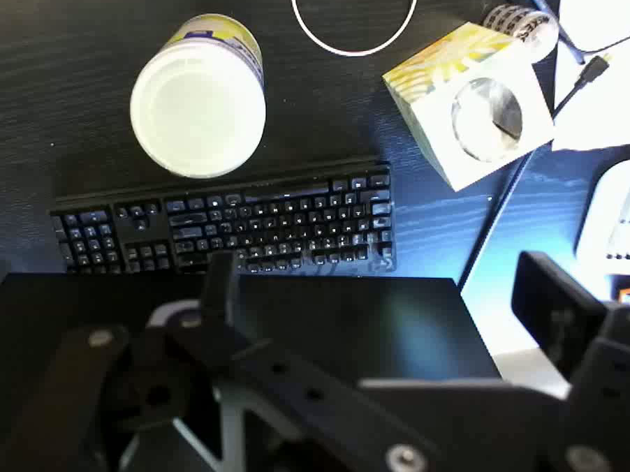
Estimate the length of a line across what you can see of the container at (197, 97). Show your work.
Physical span ≈ 10.3 cm
Edges: (131, 96), (264, 96)
Span in the image = 264 - 131 = 133 px
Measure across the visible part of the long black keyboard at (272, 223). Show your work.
Physical span ≈ 42.6 cm
Edges: (56, 236), (393, 216)
Span in the image = √((393 - 56)² + (236 - 216)²) = 338 px
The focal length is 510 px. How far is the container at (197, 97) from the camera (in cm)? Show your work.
Depth = focal length × physical span / span in the image = 510 × 10.3 / 133 = 39.5 cm
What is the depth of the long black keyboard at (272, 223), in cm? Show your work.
Depth = focal length × physical span / span in the image = 510 × 42.6 / 338 = 64.3 cm
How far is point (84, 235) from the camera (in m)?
0.65
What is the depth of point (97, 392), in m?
0.09
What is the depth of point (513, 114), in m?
0.51
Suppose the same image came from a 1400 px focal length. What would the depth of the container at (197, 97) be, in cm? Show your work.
Depth = focal length × physical span / span in the image = 1400 × 10.3 / 133 = 108.4 cm
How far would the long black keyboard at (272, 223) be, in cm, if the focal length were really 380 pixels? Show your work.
Depth = focal length × physical span / span in the image = 380 × 42.6 / 338 = 47.9 cm
